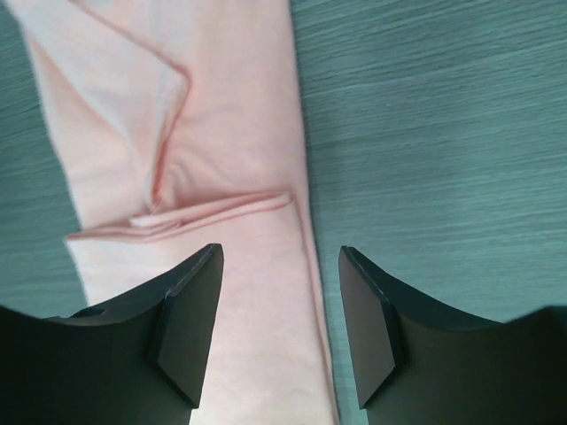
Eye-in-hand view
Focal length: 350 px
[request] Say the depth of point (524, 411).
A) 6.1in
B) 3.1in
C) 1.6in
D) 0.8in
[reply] C
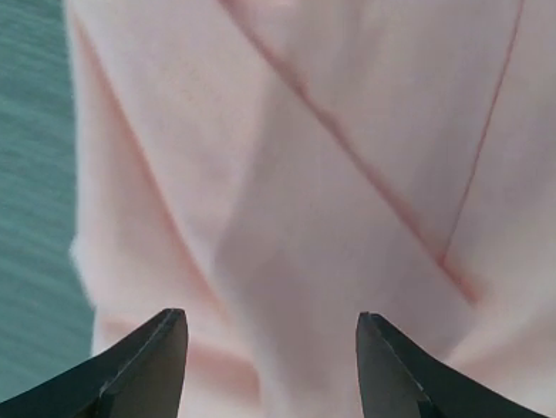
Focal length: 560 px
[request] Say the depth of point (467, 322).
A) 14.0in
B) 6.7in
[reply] B
